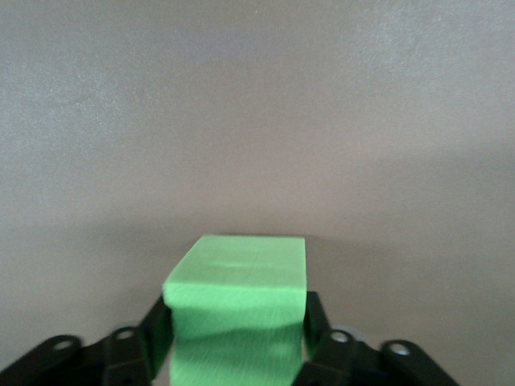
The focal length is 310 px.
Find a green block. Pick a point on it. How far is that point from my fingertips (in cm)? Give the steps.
Where the fingertips would meet: pixel (240, 314), depth: about 16.4 cm
Green block: pixel (235, 293), depth: about 12.4 cm
Forward = object depth - fingertip depth = 12.4 - 16.4 = -4.0 cm
Right of the fingertips: about 0.1 cm
Down from the fingertips: about -2.4 cm
Total distance = sqrt(forward^2 + right^2 + down^2) = sqrt((-4.0)^2 + 0.1^2 + (-2.4)^2) = 4.7 cm
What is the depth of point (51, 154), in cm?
18.3
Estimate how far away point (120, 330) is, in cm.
11.3
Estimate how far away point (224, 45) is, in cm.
16.4
